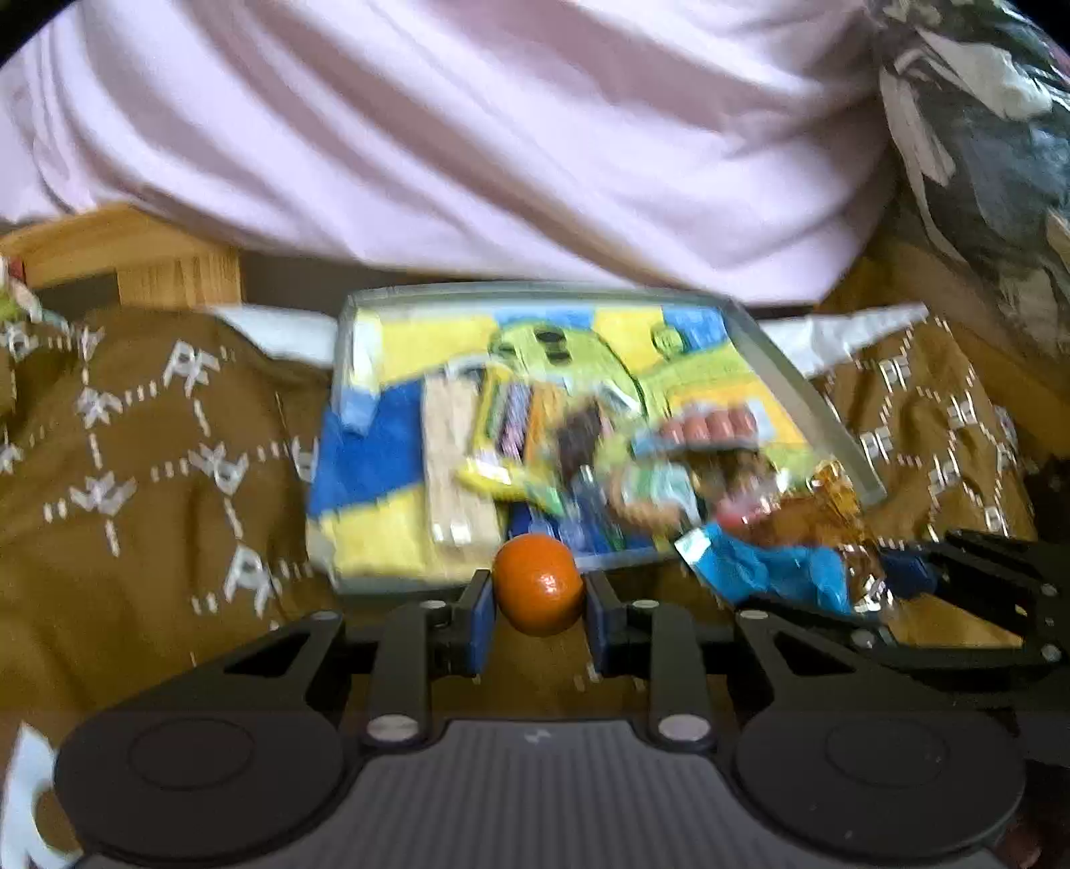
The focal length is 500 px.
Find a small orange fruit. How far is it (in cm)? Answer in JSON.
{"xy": [536, 577], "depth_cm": 13.8}
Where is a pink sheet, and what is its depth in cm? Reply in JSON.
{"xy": [707, 146], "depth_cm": 38.9}
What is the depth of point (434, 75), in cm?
25.8
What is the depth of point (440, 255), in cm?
34.7
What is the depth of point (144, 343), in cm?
23.3
